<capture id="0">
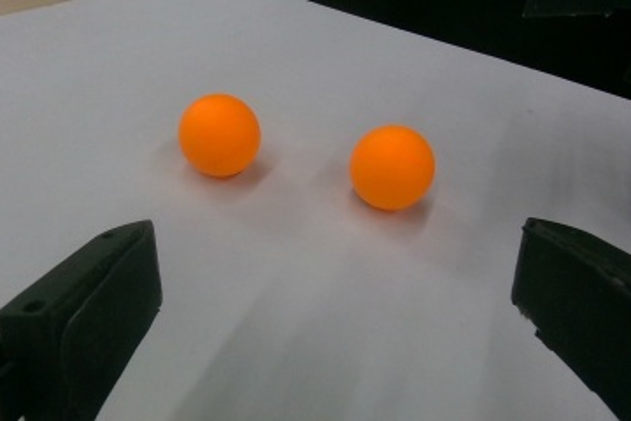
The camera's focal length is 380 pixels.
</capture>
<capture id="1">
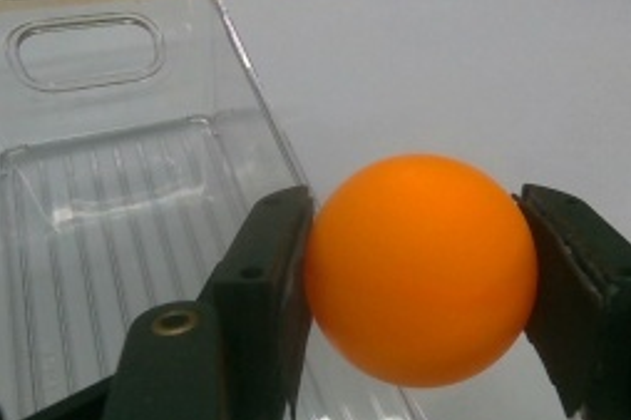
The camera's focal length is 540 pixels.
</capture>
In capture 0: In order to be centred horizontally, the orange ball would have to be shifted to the right.
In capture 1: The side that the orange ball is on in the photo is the right.
